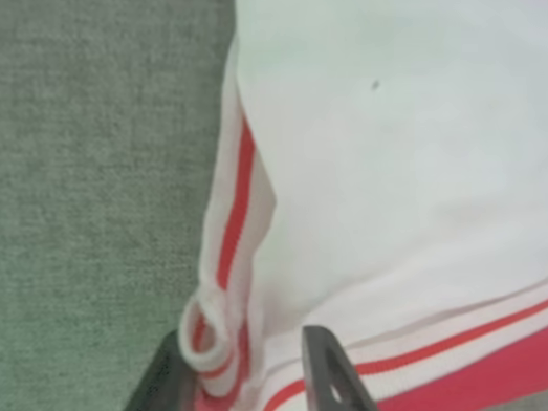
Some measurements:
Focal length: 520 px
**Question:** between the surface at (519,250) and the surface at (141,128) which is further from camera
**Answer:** The surface at (519,250)

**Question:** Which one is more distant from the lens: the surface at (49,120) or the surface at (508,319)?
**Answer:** The surface at (508,319)

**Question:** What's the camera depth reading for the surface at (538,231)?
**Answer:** About 12.8 cm

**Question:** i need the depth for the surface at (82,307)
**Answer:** About 10.9 cm

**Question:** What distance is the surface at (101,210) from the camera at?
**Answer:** About 10.4 cm

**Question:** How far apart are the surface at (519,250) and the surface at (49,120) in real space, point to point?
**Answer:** About 11.1 cm

